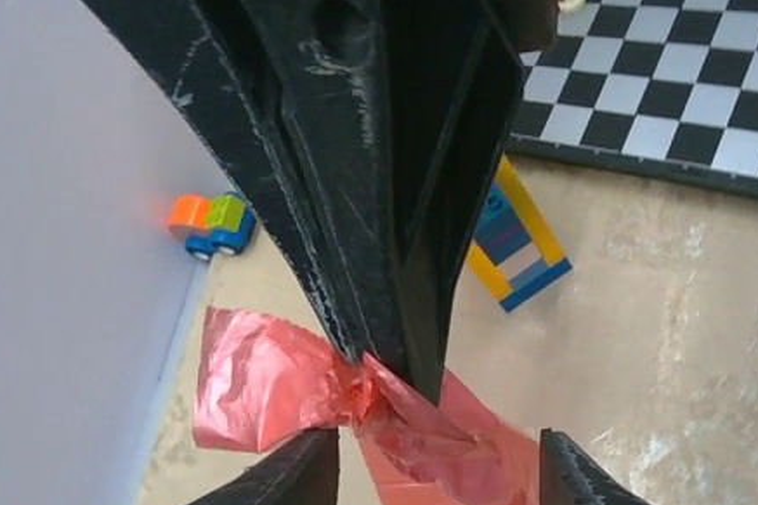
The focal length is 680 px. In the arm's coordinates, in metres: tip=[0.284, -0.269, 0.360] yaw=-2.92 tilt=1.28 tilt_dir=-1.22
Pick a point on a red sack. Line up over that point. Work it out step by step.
Red sack: at (450, 467)
Spot straight below the gripper: (436, 446)
Gap right in the image ~ 0.006 m
Gap up in the image ~ -0.005 m
Image right, in the arm's axes = (cos(yaw), sin(yaw)) = (cos(-2.92), sin(-2.92)) = (-0.976, -0.220)
Image up, in the arm's axes = (-sin(yaw), cos(yaw)) = (0.220, -0.976)
Move = gap right * image right + gap up * image up = 0.006 * (-0.976, -0.220) + (-0.005) * (0.220, -0.976) = (-0.007, 0.004) m
New position = tip + move = (0.284, -0.269) + (-0.007, 0.004) = (0.277, -0.265) m
Length of the move = sqrt((-0.007)**2 + 0.004**2) = 0.008 m
Lined up before moving (within 0.02 m)? 0.008 < 0.02, so yes
